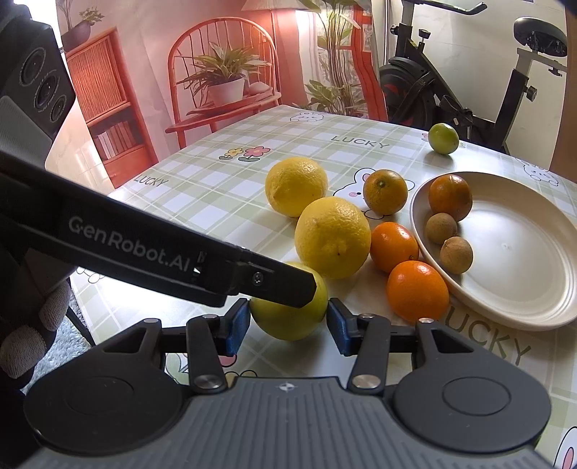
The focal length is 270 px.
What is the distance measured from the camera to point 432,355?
0.061 meters

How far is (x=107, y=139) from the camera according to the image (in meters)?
0.725

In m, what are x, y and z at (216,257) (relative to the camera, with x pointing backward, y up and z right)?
(-0.073, -0.005, -0.020)

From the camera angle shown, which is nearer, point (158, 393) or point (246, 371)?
point (158, 393)

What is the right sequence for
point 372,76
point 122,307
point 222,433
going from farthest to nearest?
point 372,76 → point 122,307 → point 222,433

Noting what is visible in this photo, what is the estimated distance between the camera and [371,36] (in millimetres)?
916

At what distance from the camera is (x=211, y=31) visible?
66.7 centimetres

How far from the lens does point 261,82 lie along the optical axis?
871 mm

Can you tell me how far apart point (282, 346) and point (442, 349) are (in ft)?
0.361

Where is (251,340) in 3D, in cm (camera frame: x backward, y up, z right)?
(-16.7, -6.7, -2.4)

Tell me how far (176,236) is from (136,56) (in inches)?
35.95

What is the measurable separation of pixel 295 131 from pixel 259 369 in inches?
15.82

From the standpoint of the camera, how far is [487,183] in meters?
0.227

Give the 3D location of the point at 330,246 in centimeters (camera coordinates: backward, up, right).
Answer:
(-16.3, -0.5, 2.6)

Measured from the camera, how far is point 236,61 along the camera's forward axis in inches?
30.46

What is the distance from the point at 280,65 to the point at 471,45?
92.0cm

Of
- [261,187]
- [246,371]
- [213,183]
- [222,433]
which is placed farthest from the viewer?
[213,183]

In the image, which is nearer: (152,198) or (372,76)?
(152,198)

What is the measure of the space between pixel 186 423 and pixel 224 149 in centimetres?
44.0

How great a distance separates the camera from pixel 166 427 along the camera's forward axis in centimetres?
3.9

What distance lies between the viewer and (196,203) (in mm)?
307

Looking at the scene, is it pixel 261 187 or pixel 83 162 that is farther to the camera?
pixel 83 162

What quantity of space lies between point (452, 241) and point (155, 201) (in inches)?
13.52
